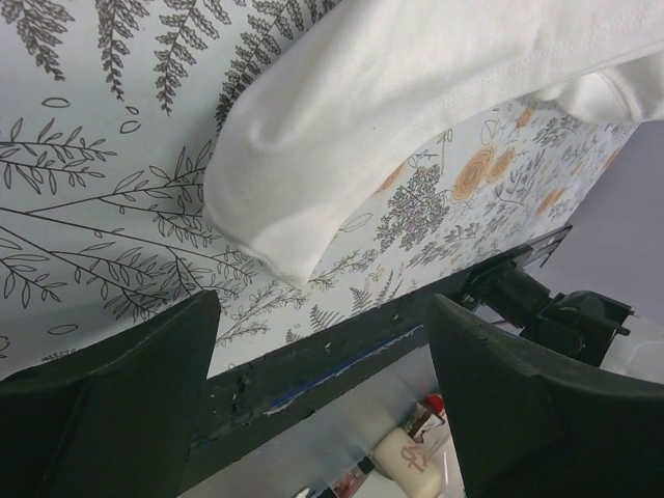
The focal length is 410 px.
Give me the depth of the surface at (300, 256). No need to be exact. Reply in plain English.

The surface at (300, 256) sits about 17 centimetres away.

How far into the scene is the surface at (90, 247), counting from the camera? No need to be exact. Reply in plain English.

Its depth is about 11 centimetres.

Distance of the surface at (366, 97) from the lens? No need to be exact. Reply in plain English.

12 centimetres from the camera.

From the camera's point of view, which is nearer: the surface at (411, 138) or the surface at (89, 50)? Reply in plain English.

Looks like the surface at (89, 50).

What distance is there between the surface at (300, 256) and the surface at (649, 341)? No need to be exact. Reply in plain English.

~42 centimetres

